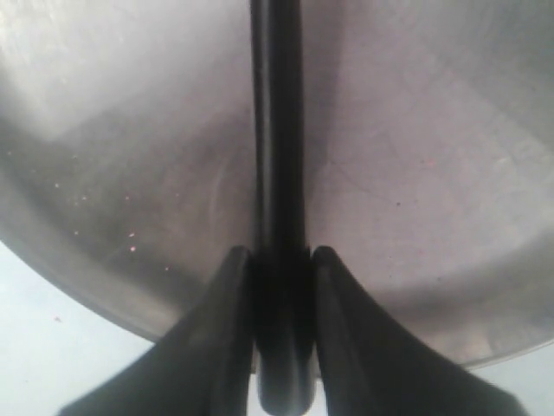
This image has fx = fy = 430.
Which one is deeper in the image, the spot at 545,334 or the spot at 24,391? The spot at 24,391
Which one is deeper in the image, the spot at 115,322 or the slim black knife located at 277,130? The spot at 115,322
Say how far the spot at 545,334 is from the spot at 215,114. (Unit: mm) Approx. 128 mm
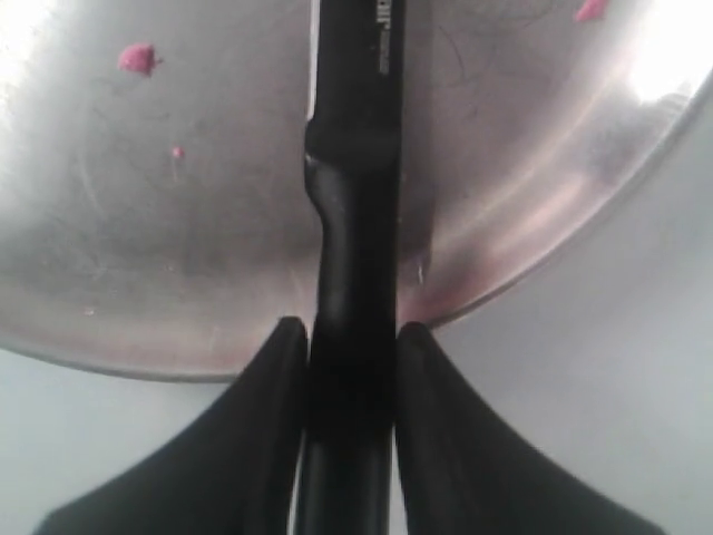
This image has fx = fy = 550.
Which one is deeper in the image, the handle located at 351,368 or the plate located at 166,278? The plate
Which one is deeper in the image, the spot at 343,387 or the spot at 502,326? The spot at 502,326
Say how far the blade located at 357,67 is from the plate located at 166,278. (Unit: mm) Approx. 73 mm
